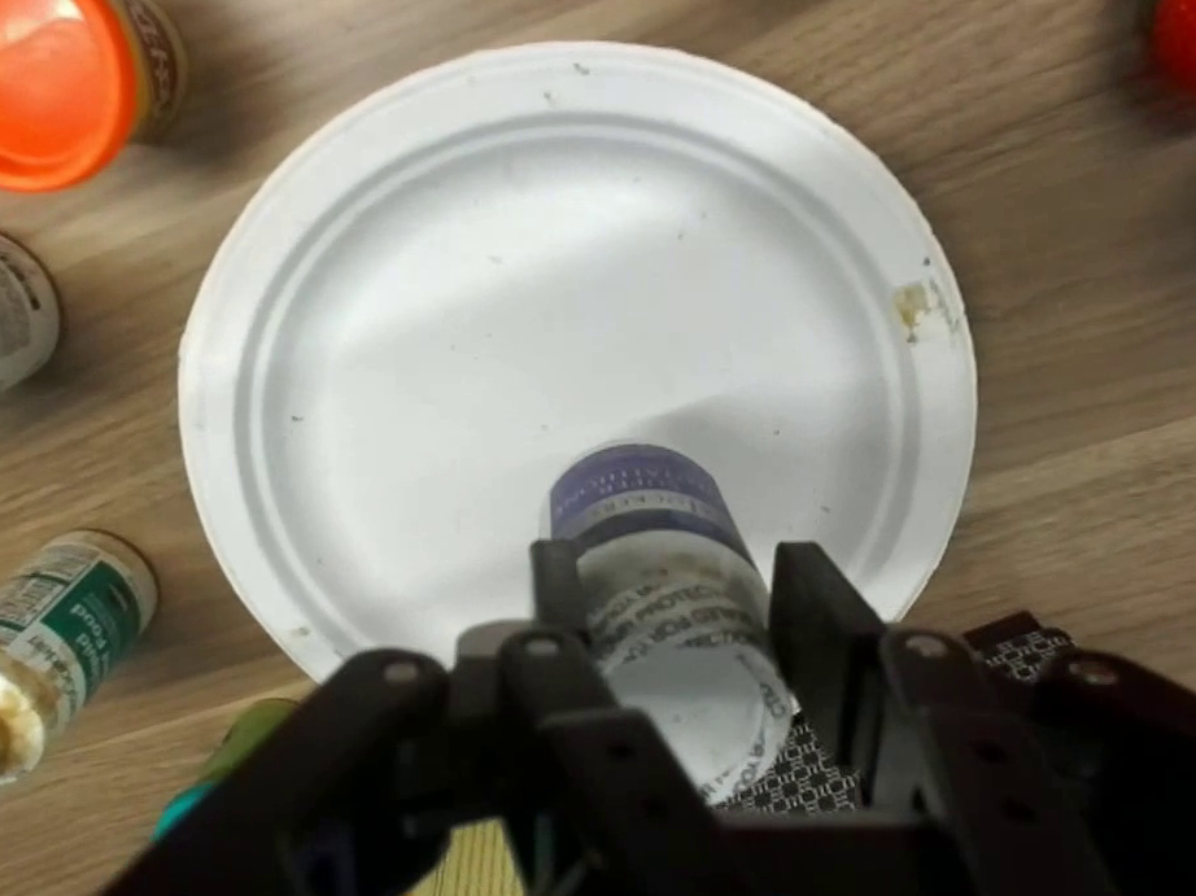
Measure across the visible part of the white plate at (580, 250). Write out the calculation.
Actual size ≈ 20.7 cm
Edges: (179, 387), (962, 306)
Size in the image = √((962 − 179)² + (387 − 306)²) = 787 px
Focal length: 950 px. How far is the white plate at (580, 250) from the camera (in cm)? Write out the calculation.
Depth = focal length × actual size / size in the image = 950 × 20.7 / 787 = 25.0 cm
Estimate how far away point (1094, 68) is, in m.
0.232
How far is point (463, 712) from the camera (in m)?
0.119
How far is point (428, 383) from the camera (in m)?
0.276
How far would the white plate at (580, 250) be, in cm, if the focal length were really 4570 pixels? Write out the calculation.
Depth = focal length × actual size / size in the image = 4570 × 20.7 / 787 = 120.2 cm
